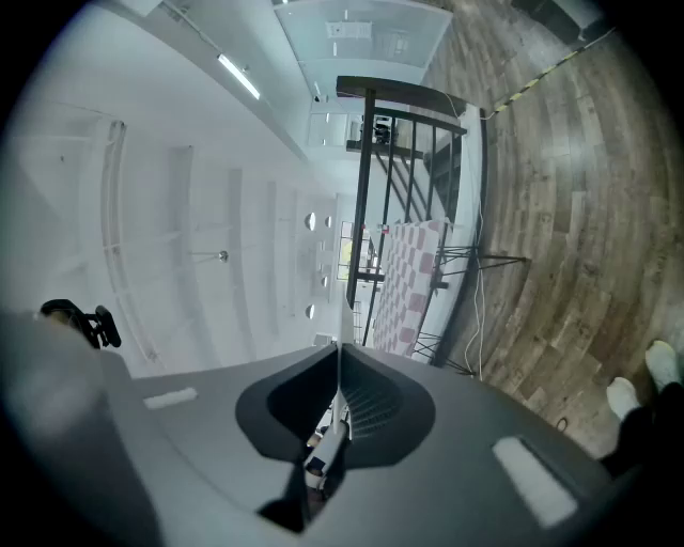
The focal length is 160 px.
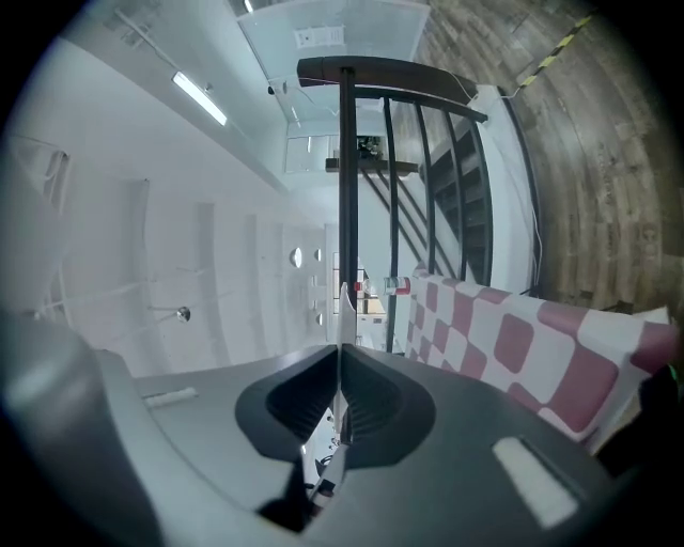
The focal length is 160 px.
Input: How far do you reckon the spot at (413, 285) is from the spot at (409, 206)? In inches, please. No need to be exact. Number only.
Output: 78
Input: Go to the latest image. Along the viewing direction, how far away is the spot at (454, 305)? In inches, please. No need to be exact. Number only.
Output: 14
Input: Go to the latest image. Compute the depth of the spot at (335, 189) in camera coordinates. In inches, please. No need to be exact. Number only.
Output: 132
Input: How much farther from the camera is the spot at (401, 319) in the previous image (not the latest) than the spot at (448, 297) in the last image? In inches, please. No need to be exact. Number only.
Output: 17
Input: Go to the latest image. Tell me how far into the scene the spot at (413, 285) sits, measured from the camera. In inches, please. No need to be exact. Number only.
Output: 23
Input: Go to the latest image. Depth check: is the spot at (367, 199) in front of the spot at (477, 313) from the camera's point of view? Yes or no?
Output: no
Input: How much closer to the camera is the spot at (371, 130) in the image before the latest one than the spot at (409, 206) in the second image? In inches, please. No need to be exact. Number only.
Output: 41
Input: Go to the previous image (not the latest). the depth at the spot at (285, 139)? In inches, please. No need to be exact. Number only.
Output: 84
